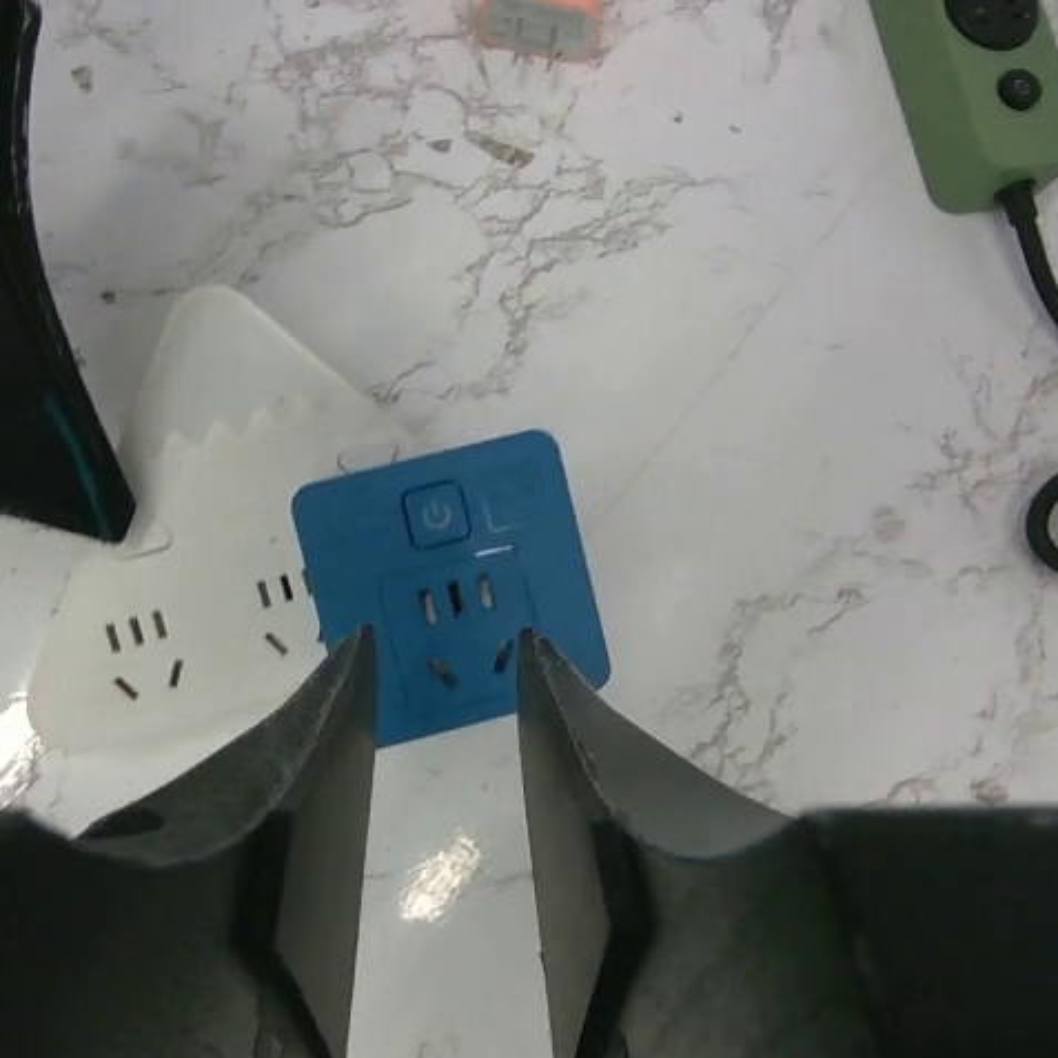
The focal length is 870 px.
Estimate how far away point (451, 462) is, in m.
0.208
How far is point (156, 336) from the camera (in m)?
0.287
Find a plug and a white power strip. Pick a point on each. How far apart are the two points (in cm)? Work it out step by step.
Plug: at (453, 553), depth ~ 20.6 cm
White power strip: at (187, 626), depth ~ 23.9 cm
Gap across the image ~ 7.6 cm
Depth gap = 23.9 - 20.6 = 3.3 cm
Straight-line distance = sqrt(gap across the image**2 + depth gap**2) = sqrt(7.6**2 + 3.3**2) = 8.3 cm
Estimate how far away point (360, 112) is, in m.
0.312
